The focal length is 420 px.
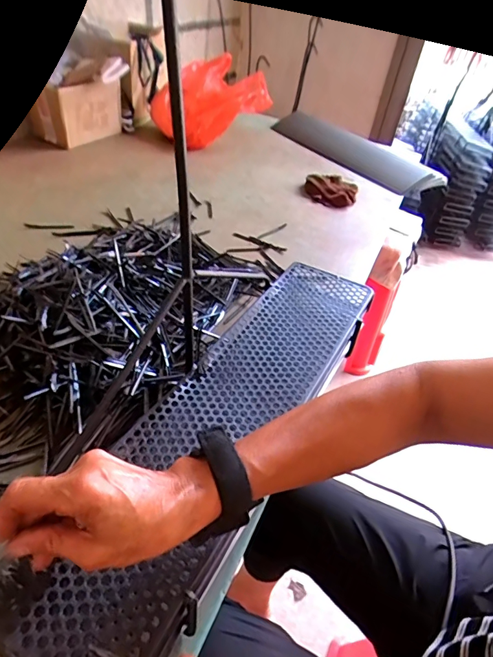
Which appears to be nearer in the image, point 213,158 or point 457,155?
point 213,158

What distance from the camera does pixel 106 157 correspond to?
109.3 cm

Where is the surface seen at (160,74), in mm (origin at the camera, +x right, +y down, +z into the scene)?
(-252, -741, 1220)

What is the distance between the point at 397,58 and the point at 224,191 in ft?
2.753

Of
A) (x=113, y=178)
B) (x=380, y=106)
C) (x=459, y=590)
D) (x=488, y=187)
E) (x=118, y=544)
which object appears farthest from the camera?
(x=488, y=187)

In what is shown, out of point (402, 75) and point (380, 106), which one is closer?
point (402, 75)

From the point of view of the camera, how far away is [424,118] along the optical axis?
178.5 cm

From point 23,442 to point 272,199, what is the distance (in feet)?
2.532

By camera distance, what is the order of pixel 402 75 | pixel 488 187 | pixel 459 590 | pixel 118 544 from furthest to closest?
pixel 488 187 → pixel 402 75 → pixel 459 590 → pixel 118 544

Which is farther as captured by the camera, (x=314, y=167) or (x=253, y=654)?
(x=314, y=167)

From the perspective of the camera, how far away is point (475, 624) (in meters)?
0.373

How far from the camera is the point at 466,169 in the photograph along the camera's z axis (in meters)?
1.664

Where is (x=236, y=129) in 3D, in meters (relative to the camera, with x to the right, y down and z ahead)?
(-0.030, -0.589, 1.234)

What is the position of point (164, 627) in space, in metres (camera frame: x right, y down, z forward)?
(-0.063, 0.229, 0.320)

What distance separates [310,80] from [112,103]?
947 millimetres

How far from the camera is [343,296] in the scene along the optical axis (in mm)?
670

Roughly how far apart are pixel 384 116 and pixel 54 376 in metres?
1.460

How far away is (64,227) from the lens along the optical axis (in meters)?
0.848

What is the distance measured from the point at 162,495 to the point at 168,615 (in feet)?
0.396

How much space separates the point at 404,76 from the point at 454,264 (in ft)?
3.047

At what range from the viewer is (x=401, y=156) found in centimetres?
123.0

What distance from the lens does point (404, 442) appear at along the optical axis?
0.340m

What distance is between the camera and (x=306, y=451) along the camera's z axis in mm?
312
